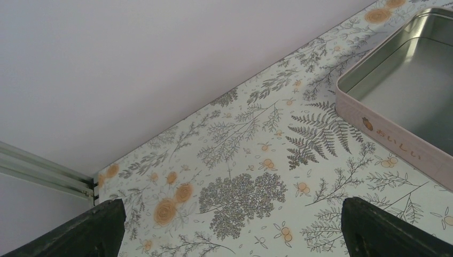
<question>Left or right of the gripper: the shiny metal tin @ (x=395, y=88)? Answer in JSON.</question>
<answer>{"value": "right"}</answer>
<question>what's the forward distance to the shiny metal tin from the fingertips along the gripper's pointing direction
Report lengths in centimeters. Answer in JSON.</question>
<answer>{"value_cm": 25.8}</answer>
